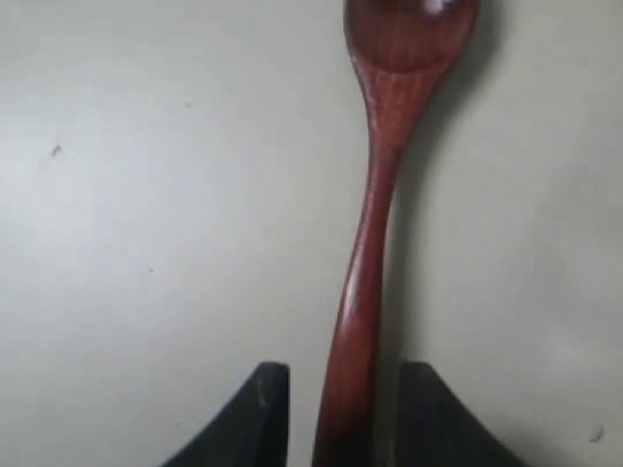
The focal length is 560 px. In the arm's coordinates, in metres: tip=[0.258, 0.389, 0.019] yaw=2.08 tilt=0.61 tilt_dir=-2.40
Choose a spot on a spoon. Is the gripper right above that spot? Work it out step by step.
Spoon: pixel (404, 43)
Where the gripper would land: (357, 400)
Offset right in the image ≈ 0.012 m
Offset up in the image ≈ 0.100 m
Image right, in the arm's axes = (cos(yaw), sin(yaw)) = (cos(2.08), sin(2.08)) = (-0.487, 0.873)
Image up, in the arm's axes = (-sin(yaw), cos(yaw)) = (-0.873, -0.487)
Move = offset right × image right + offset up × image up = 0.012 × (-0.487, 0.873) + 0.100 × (-0.873, -0.487) = (-0.093, -0.038) m
Target = tip + move = (0.258, 0.389) + (-0.093, -0.038) = (0.165, 0.351) m
Length of the move = √((-0.093)² + (-0.038)²) = 0.100 m
Lined up (within 0.02 m)? 0.100 ≥ 0.02, so no
